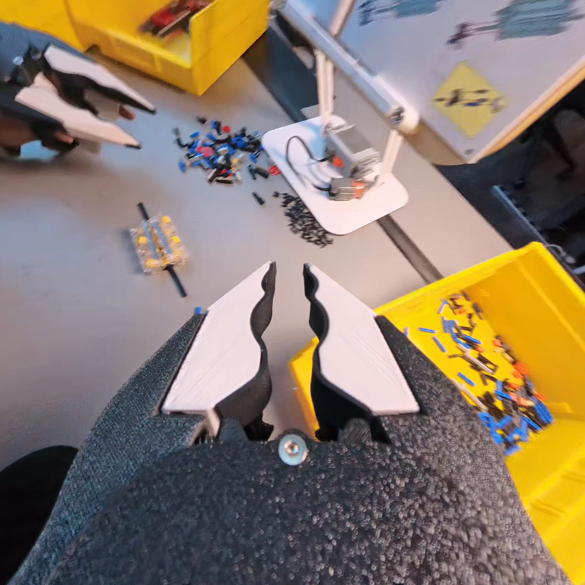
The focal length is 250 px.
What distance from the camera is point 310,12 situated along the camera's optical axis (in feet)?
0.812

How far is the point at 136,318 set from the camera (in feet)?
0.924

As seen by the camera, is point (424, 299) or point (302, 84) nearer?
point (424, 299)

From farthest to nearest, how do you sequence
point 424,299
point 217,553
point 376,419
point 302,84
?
point 302,84 > point 424,299 > point 376,419 > point 217,553

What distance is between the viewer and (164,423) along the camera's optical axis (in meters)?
0.060

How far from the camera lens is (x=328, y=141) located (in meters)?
0.377

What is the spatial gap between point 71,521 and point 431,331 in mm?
348

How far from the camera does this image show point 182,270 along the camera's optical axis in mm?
310

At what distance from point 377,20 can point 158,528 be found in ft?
1.099

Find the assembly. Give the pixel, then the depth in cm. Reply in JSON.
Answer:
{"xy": [158, 243], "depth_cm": 29.8}

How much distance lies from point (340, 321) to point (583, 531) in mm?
273

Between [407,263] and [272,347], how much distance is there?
0.231 m

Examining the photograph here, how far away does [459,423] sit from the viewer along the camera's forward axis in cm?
6.1

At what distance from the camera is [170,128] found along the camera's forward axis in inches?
15.41

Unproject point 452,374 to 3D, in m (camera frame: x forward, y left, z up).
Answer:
(0.301, -0.196, -0.100)

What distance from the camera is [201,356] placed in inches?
3.07

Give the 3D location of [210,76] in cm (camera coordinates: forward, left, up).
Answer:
(42.1, 14.0, 37.1)

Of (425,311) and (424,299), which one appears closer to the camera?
(424,299)
